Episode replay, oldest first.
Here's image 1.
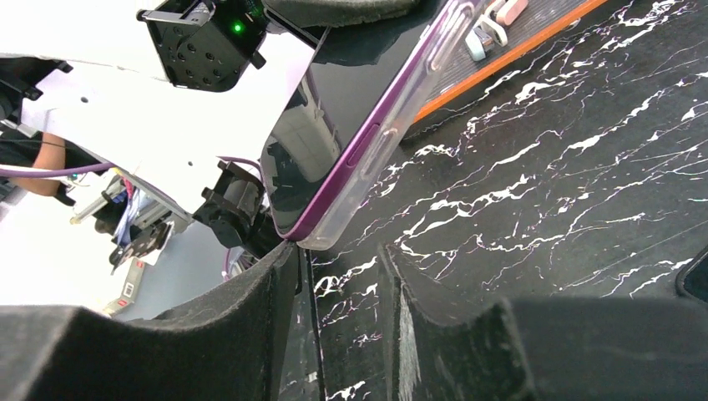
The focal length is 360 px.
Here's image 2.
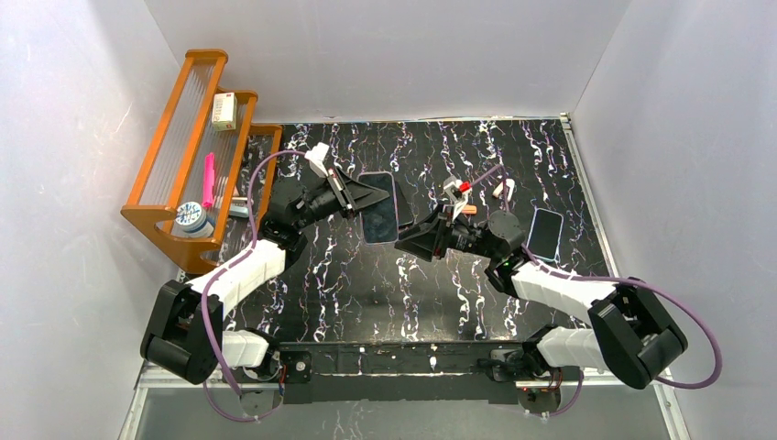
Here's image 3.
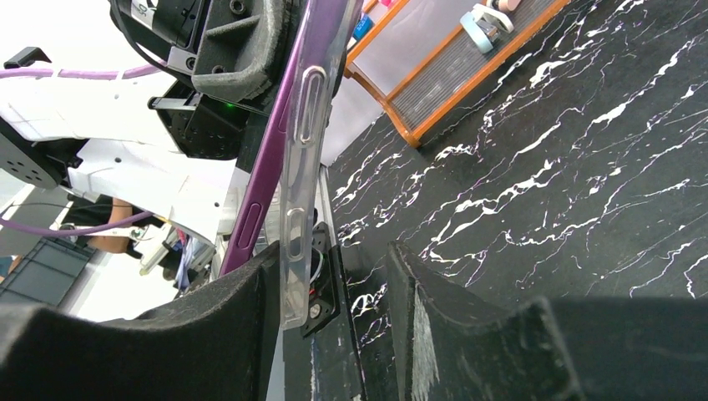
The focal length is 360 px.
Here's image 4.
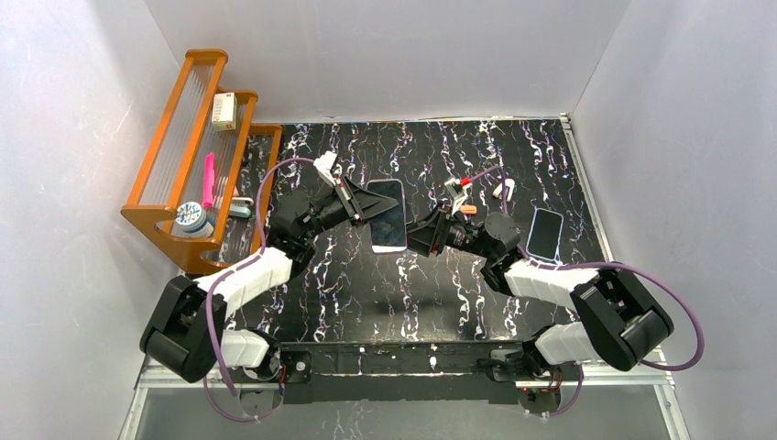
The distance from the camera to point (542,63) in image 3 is 44.2 cm.
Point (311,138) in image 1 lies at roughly 14.4 cm from the camera.
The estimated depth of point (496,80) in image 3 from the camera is 49.1 cm.
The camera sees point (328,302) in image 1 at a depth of 42.7 cm.
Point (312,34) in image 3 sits 8.6 cm from the camera.
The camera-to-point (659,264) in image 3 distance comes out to 24.2 cm.
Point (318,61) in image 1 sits 15.9 cm from the camera.
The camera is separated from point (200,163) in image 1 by 44.4 cm.
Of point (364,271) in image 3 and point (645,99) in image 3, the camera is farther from point (364,271) in image 3.
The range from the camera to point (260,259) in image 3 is 11.5 cm.
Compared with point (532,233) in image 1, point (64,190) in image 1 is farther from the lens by 95.8 cm.
